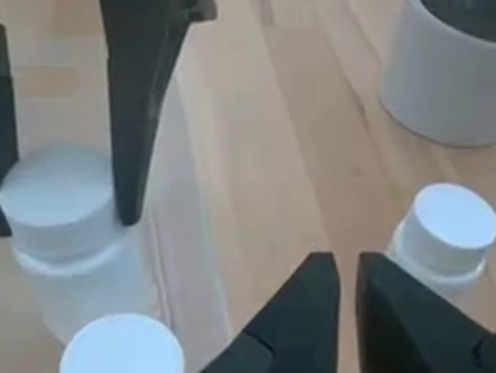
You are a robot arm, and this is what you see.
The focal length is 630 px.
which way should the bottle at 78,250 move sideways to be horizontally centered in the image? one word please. right
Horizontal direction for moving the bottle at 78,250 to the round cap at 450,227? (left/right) right
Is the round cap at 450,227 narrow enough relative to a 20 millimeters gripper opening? no
